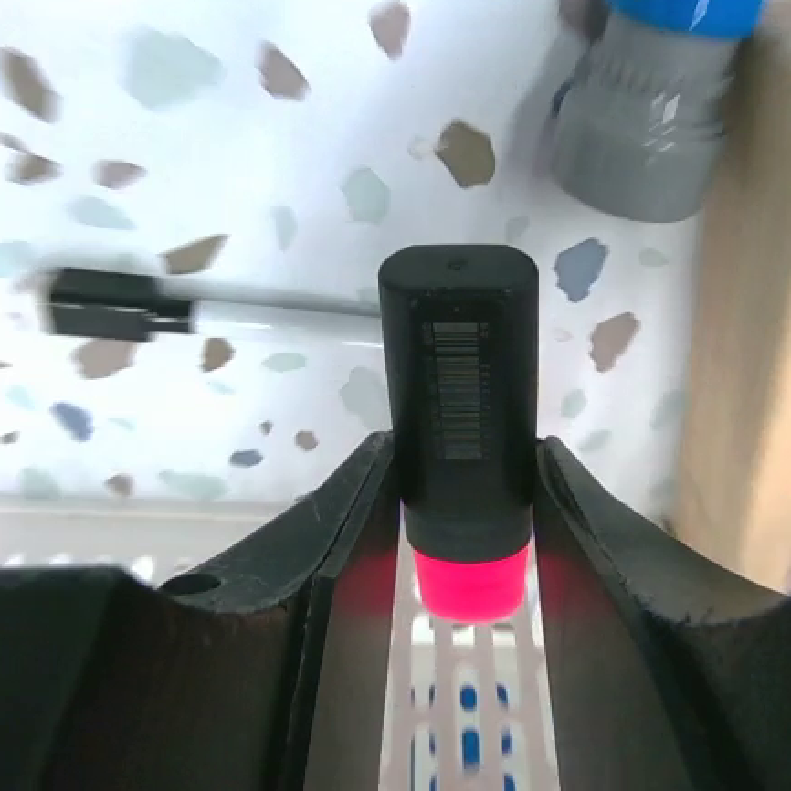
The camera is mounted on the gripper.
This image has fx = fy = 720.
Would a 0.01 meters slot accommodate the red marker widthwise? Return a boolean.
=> false
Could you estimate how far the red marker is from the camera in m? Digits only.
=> 0.111
